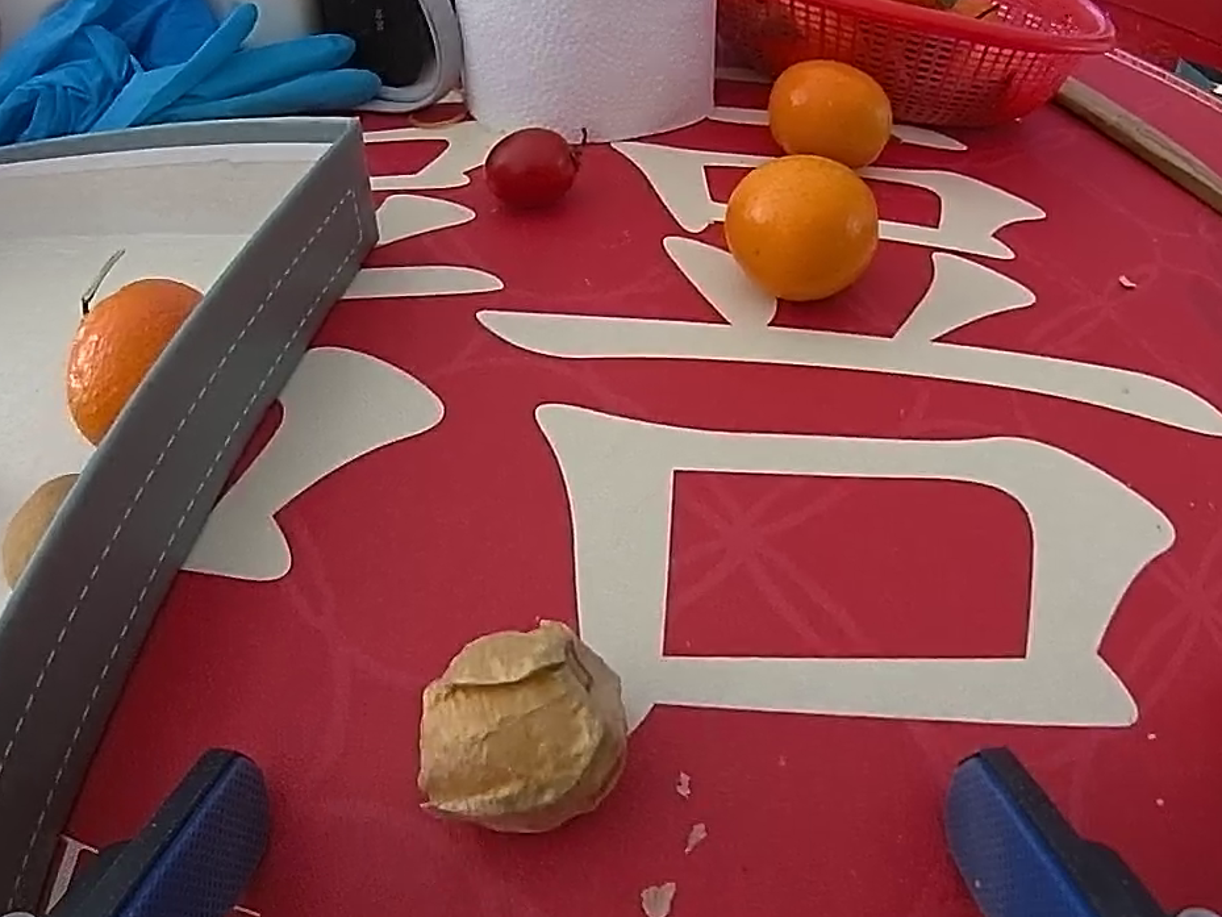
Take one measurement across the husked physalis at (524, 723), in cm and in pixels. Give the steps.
Real size ≈ 2.7 cm
Edge pixels: (524, 629), (524, 832)
Apparent size = 832 - 629 = 203 px
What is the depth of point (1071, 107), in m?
0.26
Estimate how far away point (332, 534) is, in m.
0.14
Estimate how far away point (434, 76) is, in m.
0.23
